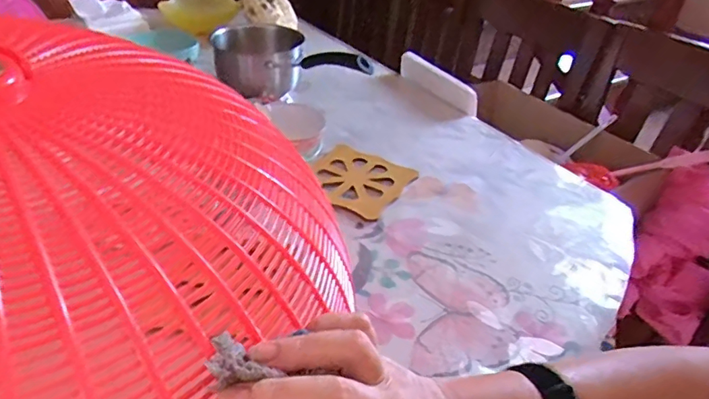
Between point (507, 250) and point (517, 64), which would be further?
point (517, 64)

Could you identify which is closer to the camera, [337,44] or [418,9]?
[337,44]

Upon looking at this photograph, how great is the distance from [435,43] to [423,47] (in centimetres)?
5.3

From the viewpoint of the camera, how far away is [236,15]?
125.4 centimetres

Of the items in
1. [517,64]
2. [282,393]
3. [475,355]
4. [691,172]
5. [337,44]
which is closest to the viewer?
[282,393]

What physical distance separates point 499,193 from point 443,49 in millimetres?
964

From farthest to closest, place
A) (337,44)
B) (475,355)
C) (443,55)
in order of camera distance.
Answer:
(443,55) → (337,44) → (475,355)

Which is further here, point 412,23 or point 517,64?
point 412,23

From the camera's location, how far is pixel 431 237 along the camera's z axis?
611 mm

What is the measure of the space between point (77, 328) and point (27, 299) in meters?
0.024

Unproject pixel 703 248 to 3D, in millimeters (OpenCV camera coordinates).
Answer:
(676, 95, 965)

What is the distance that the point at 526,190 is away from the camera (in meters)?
0.711

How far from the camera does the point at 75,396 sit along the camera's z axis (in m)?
0.207

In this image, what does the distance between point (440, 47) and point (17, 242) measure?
58.12 inches

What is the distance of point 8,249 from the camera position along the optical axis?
0.720ft

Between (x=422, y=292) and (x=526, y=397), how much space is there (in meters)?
0.219

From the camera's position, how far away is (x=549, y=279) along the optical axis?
1.871 ft

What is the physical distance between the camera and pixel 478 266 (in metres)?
0.578

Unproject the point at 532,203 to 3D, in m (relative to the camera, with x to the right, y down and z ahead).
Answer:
(0.247, 0.005, 0.691)

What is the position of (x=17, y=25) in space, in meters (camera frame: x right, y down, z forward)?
(-0.252, -0.130, 0.372)

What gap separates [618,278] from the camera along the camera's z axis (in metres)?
0.580

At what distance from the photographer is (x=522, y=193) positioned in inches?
27.75

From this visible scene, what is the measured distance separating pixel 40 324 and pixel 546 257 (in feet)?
1.764
